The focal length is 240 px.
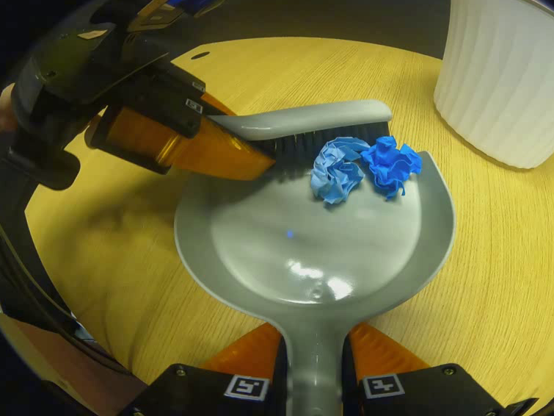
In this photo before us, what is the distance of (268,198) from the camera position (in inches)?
7.72

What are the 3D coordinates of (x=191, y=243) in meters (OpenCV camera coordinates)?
(-0.063, 0.029, 0.164)

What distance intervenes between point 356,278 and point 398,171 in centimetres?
10.2

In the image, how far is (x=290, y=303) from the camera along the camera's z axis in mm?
154

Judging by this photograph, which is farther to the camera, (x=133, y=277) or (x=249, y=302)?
(x=133, y=277)

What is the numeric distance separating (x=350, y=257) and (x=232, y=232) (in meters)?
0.095

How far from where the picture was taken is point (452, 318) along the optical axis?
0.430 ft

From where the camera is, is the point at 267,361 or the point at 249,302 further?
the point at 249,302

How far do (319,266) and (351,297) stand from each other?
0.115 feet

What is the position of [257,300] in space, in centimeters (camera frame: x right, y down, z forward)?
(-1.5, 7.1, 15.0)

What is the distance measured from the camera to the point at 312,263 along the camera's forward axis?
0.169m

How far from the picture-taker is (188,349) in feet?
0.536

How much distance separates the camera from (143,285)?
0.668 ft

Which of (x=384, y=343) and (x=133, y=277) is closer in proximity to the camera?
(x=384, y=343)

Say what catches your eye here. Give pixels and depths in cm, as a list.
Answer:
- dustpan (311, 239): 17.7 cm

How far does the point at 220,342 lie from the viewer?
0.162 meters

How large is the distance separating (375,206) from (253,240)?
0.337ft

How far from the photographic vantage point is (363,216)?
0.581ft
